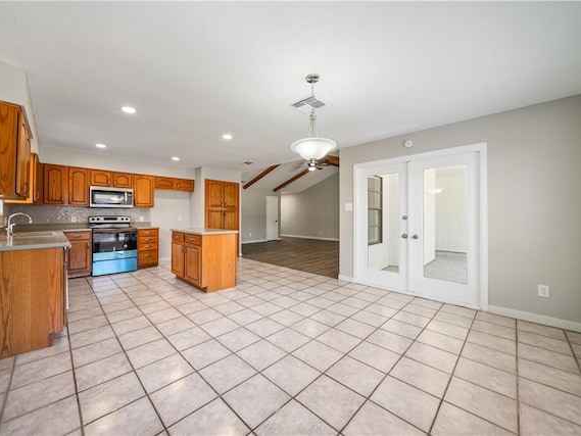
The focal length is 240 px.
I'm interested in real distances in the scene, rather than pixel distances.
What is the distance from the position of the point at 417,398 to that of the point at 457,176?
285 cm

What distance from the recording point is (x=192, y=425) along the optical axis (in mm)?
1334

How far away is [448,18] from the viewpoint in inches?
62.6

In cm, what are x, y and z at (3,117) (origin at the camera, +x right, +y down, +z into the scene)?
(-235, -82, 183)

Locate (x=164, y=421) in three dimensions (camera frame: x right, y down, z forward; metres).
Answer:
(-0.73, 1.17, 1.35)

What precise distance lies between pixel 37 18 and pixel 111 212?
442cm

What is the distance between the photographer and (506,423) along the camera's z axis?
1489 millimetres

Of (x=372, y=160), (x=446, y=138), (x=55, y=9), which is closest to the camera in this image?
(x=55, y=9)

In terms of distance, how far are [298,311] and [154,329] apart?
1602 millimetres

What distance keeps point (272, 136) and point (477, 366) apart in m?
3.57

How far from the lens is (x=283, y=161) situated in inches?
228

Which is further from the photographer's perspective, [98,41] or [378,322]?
[378,322]

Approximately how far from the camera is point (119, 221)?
5.01 metres

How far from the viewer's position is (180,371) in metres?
1.79

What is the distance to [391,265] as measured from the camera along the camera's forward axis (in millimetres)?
4069

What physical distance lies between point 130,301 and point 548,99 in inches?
215

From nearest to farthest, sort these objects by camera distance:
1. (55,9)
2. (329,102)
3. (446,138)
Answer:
(55,9) → (329,102) → (446,138)

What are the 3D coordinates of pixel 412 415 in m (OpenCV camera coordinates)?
(0.72, 1.18, 1.50)

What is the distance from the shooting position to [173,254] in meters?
4.27

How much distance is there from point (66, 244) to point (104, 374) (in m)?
1.22

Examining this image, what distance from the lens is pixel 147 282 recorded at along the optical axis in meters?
4.04

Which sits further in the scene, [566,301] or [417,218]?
[417,218]
